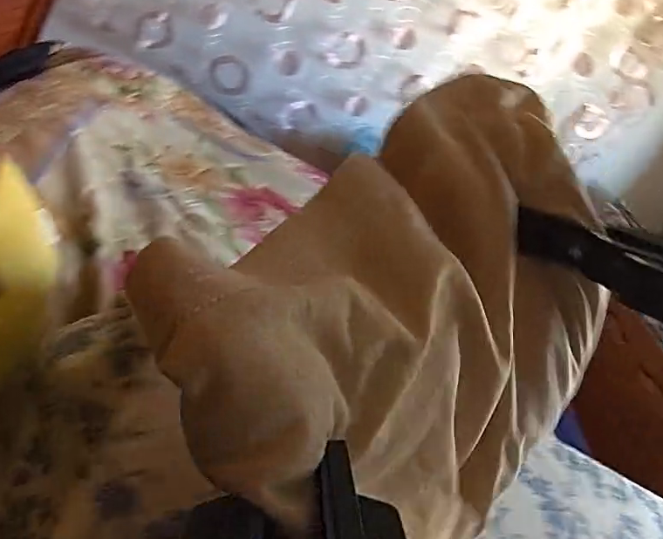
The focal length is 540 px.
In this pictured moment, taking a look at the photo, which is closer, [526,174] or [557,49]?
[526,174]

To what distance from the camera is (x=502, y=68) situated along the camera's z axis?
1.876 m

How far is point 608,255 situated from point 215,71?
1.855 m

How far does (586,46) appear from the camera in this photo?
180.9 centimetres

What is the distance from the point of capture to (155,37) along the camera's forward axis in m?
1.738

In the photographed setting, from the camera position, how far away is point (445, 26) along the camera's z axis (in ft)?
5.895

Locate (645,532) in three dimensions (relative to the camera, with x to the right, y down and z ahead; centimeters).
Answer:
(29.4, 23.1, 38.7)

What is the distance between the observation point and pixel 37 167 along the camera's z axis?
64.5 cm

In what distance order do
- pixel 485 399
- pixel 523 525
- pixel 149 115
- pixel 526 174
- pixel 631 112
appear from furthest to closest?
pixel 631 112 → pixel 149 115 → pixel 523 525 → pixel 526 174 → pixel 485 399

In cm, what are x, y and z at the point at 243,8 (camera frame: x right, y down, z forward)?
(-29.3, -92.4, 171.3)

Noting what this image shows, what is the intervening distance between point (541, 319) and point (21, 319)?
1.114 ft

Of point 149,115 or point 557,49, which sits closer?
point 149,115

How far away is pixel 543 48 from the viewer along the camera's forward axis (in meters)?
1.825

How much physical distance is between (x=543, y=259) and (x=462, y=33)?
6.067 ft

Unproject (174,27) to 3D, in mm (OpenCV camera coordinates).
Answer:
(-546, -877, 1727)

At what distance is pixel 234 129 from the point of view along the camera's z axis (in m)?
1.252

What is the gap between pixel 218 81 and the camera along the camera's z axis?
6.063 ft

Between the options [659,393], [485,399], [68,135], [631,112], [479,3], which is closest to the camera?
[485,399]

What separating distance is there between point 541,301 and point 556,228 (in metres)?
0.034

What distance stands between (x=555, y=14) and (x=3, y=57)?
1822 millimetres

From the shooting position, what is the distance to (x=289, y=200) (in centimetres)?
115.0

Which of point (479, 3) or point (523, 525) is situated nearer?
point (523, 525)

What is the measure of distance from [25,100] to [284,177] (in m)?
0.612
